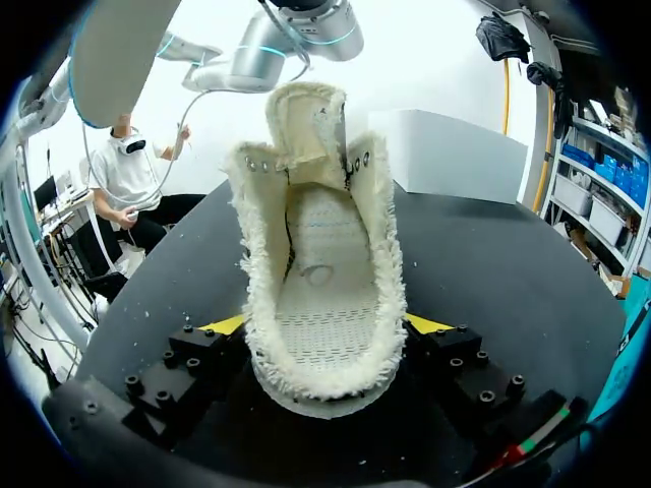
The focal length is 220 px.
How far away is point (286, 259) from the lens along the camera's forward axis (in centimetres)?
15.6

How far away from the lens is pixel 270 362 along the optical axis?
6.1 centimetres

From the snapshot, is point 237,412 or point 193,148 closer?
point 237,412

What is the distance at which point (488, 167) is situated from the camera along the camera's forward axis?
299 millimetres

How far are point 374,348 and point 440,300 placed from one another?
0.098 m

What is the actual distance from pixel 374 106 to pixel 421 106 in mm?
334

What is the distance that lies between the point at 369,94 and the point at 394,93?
162 millimetres

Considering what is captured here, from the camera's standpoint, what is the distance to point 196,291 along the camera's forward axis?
0.143 metres

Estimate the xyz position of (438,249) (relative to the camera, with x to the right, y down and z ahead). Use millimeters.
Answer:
(112, 7, 196)

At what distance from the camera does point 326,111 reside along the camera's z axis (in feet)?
0.456

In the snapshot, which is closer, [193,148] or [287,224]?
[287,224]

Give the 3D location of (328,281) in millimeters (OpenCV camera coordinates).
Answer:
(0, 26, 143)

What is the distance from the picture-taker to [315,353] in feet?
0.317

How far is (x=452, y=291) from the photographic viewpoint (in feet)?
0.479

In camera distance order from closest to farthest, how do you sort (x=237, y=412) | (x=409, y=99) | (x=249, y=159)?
(x=237, y=412) → (x=249, y=159) → (x=409, y=99)

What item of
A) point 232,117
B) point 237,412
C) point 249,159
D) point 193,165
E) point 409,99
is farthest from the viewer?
point 193,165

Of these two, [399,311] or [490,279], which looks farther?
[490,279]

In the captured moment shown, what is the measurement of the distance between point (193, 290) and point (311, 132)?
0.156 m

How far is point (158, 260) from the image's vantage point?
17.4 centimetres

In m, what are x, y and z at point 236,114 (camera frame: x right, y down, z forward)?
(-0.631, -0.886, 1.193)

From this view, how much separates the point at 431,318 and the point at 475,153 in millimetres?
326

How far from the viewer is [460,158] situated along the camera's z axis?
0.970 ft

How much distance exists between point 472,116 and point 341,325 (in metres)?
1.773
